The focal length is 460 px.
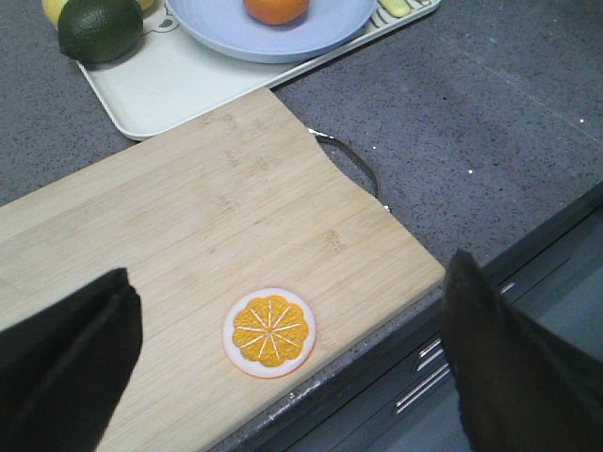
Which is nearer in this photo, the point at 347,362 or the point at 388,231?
the point at 347,362

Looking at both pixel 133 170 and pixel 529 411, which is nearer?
pixel 529 411

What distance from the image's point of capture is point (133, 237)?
33.8cm

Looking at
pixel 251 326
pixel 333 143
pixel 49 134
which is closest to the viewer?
pixel 251 326

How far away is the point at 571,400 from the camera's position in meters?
0.066

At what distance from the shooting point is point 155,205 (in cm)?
35.4

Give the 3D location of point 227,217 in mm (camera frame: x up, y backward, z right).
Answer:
(-9, -345, -56)

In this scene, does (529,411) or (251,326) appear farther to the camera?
(251,326)

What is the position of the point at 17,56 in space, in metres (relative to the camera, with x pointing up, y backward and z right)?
(0.160, -0.502, -0.307)

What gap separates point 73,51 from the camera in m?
0.449

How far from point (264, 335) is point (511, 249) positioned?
0.190 m

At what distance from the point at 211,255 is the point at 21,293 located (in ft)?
0.423

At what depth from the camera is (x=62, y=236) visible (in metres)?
0.341

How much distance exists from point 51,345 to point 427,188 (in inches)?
12.98

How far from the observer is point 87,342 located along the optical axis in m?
0.081

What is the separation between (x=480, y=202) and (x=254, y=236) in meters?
0.176

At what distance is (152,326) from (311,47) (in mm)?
294

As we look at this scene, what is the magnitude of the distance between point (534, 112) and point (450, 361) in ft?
1.230

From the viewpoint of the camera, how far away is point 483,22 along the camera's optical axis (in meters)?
0.495

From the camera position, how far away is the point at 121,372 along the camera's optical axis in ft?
0.312

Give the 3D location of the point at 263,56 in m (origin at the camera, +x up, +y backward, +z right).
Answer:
(0.141, -0.442, -0.037)

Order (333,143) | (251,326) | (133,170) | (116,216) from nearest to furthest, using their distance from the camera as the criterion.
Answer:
(251,326), (116,216), (133,170), (333,143)

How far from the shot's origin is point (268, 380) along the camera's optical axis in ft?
0.897
